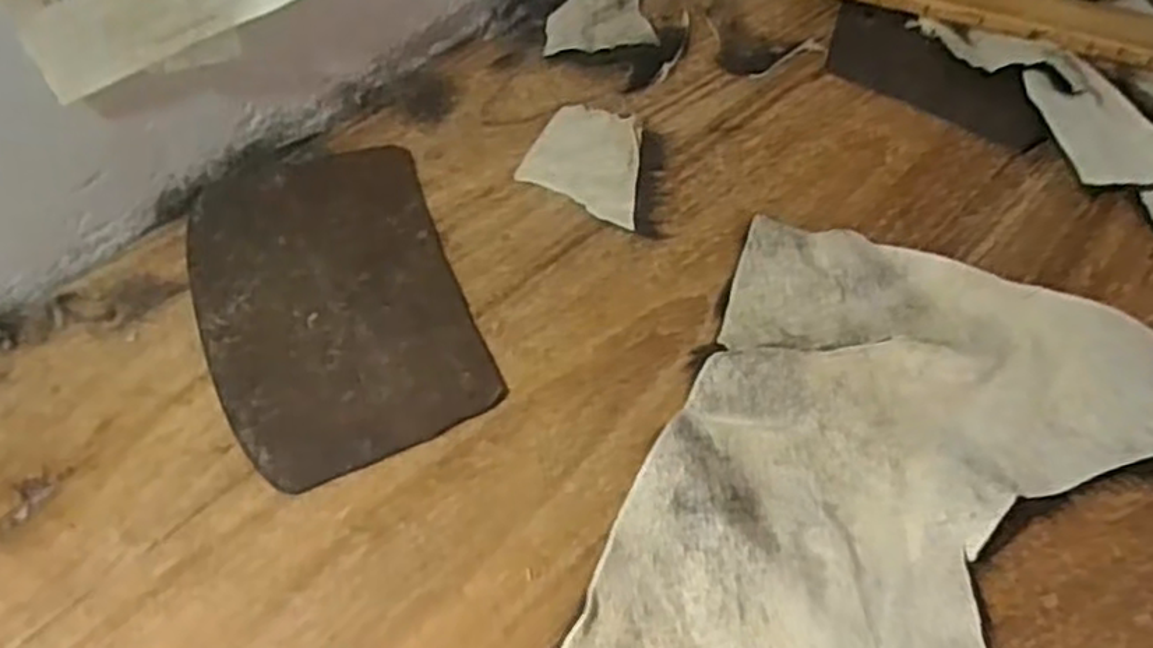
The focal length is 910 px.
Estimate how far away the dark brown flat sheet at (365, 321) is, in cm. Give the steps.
Opposite edges: (270, 163), (392, 456)
Physical size ≈ 16.7 cm
Apparent size = √((392 - 270)² + (456 - 163)²) = 317 px
Distance = focal length · physical size / apparent size = 910 · 16.7 / 317 = 47.9 cm
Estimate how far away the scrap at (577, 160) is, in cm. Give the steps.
Opposite edges: (514, 171), (635, 229)
Physical size ≈ 7.9 cm
Apparent size = √((635 - 514)² + (229 - 171)²) = 134 px
Distance = focal length · physical size / apparent size = 910 · 7.9 / 134 = 53.6 cm
